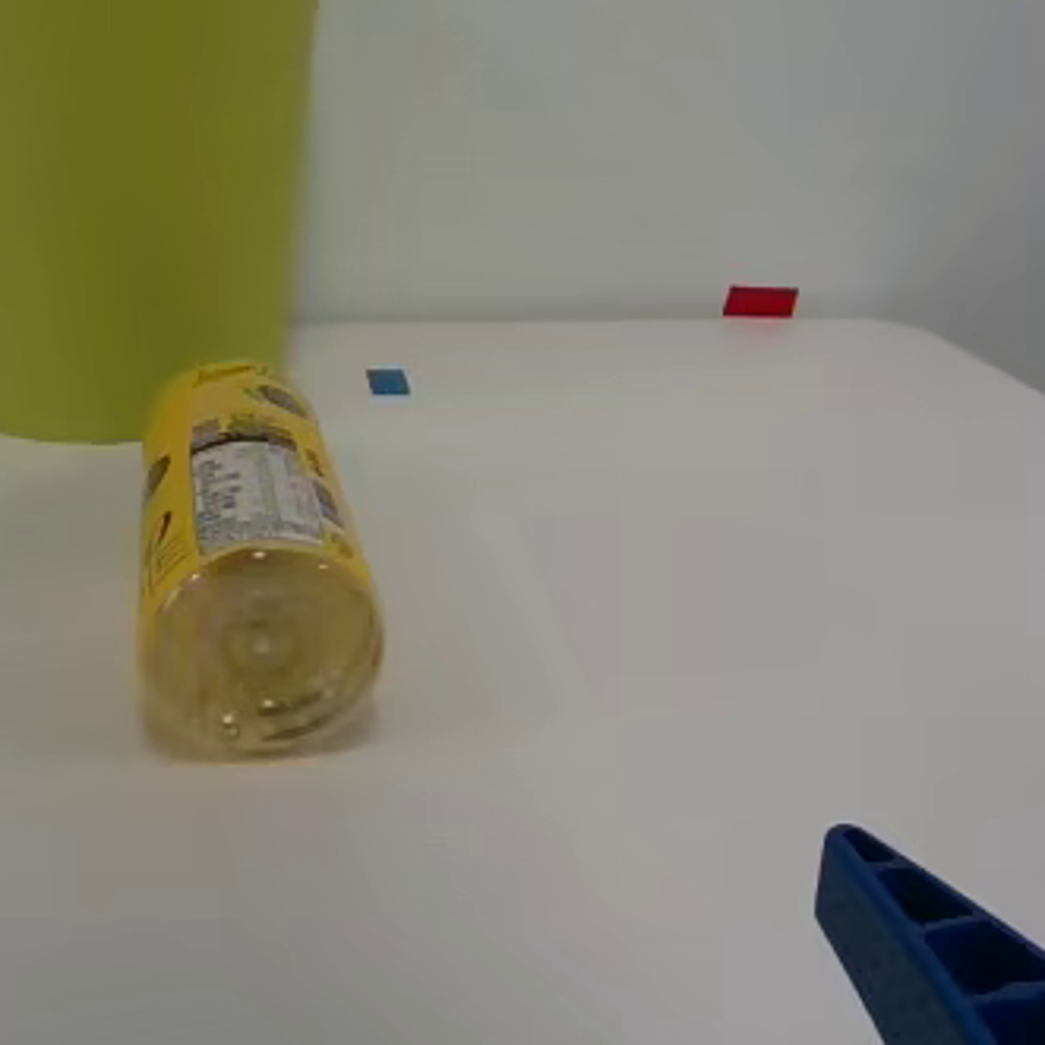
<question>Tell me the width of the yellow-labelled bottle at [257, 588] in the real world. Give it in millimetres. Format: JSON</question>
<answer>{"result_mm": 58}</answer>
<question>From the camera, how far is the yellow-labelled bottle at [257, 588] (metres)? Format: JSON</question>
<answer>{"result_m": 0.307}</answer>
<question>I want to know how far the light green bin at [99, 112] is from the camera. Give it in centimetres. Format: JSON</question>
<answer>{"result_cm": 46.7}</answer>
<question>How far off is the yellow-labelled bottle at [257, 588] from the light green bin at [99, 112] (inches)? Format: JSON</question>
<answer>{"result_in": 9.7}</answer>
